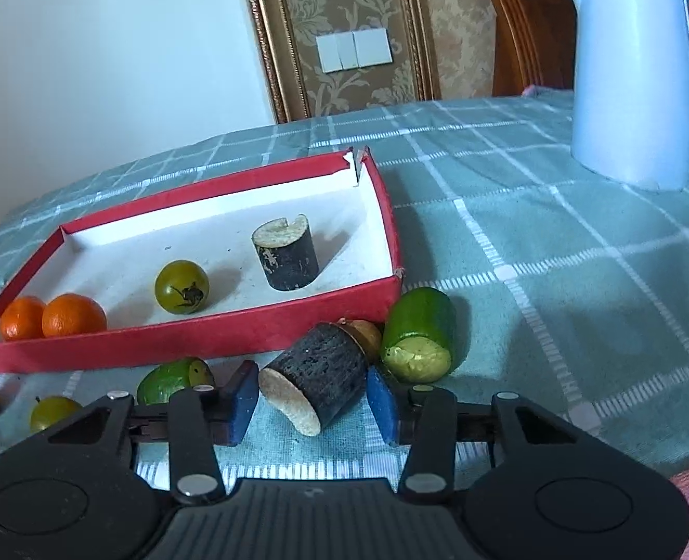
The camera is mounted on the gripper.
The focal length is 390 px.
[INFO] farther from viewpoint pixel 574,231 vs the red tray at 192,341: Pixel 574,231
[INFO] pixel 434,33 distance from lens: 33.7 inches
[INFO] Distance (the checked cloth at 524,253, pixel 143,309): 10.1 inches
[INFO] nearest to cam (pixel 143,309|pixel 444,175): Pixel 143,309
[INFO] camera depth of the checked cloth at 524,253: 9.2 inches
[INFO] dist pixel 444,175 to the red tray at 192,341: 10.5 inches
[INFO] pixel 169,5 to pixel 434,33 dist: 26.2 inches
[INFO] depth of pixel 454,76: 36.9 inches
